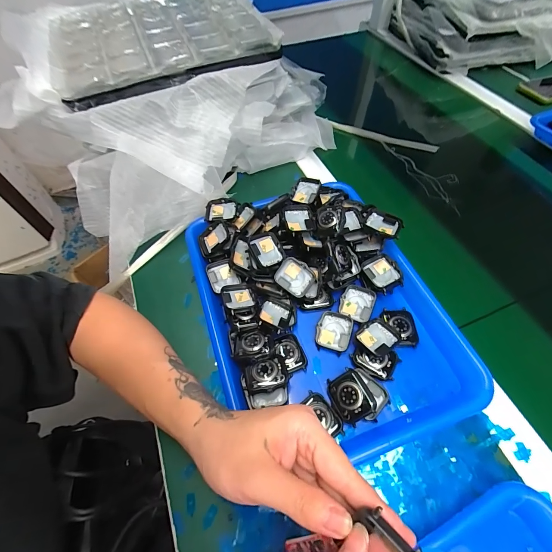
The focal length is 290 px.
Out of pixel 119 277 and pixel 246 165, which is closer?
pixel 119 277

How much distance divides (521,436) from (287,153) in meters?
0.47

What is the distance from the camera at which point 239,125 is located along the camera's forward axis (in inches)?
15.48

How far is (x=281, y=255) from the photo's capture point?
35.9cm

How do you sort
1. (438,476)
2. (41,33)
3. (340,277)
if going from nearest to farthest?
(438,476) < (340,277) < (41,33)

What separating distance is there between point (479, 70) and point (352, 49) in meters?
0.37

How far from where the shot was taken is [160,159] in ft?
1.21

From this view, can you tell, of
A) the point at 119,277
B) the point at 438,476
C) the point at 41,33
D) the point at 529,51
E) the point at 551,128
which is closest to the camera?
the point at 438,476

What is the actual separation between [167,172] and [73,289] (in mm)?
175

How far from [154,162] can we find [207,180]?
67 millimetres

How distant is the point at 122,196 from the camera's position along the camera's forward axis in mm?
388

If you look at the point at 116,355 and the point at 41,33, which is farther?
the point at 41,33

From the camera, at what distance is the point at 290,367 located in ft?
1.02

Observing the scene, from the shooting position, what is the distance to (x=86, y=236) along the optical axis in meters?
1.36

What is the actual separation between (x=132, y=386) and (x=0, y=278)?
0.15 meters

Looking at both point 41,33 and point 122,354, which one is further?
point 41,33

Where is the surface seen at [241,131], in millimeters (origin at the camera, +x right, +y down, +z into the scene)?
(-47, -196, 399)

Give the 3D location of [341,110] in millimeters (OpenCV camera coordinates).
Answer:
(220, -559, 988)

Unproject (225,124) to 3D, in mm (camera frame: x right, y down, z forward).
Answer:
(-65, -196, 380)

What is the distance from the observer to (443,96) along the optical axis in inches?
25.97

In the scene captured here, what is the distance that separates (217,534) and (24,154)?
5.250ft

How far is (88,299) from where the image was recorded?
0.31 meters

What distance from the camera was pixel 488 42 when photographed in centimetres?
60.5
